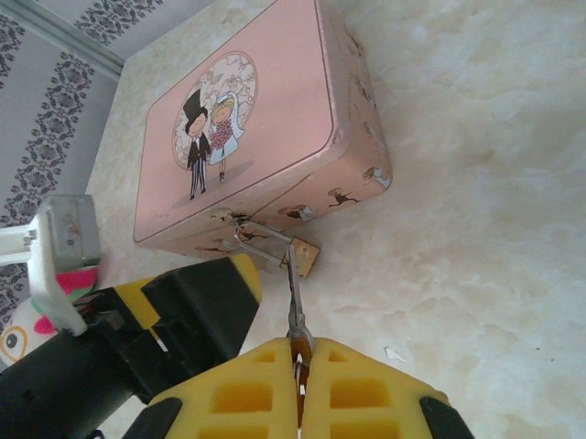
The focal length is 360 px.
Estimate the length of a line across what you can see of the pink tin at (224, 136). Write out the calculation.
True size ~ 25.0 cm
Edge pixels: (141, 168), (370, 82)
Size in pixels = sqrt((370 - 141)**2 + (168 - 82)**2) = 245 px
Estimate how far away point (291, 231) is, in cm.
34.5
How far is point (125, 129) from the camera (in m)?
0.676
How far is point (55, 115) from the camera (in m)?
0.736
